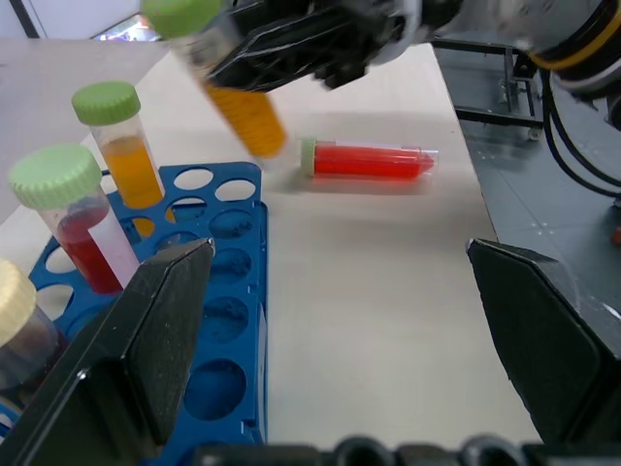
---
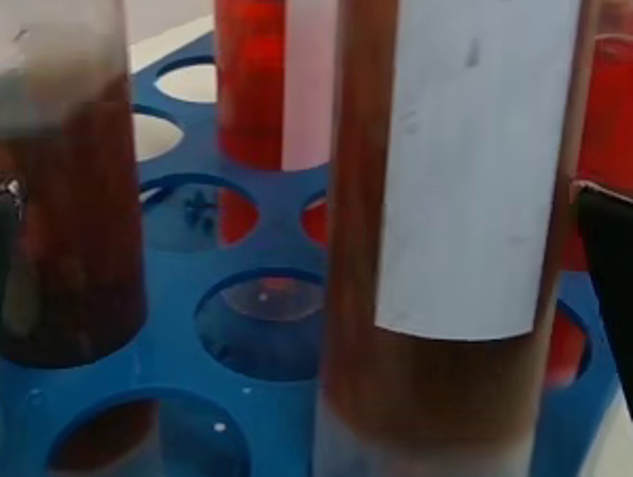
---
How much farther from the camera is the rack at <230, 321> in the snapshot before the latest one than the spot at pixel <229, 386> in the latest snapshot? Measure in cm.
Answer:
7.0 cm
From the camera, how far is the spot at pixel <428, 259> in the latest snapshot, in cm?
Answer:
9.1 cm
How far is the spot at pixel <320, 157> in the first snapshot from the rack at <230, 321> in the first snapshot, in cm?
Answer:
18.1 cm
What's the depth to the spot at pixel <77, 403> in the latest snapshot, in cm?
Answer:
12.4 cm
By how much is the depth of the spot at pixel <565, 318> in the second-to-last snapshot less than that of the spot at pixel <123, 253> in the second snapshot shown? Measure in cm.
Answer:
6.0 cm
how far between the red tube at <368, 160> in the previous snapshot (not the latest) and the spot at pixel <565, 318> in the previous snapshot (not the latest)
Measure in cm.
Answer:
27.1 cm
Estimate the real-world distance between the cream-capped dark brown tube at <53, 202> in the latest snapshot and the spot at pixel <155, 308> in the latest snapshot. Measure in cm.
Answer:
3.3 cm
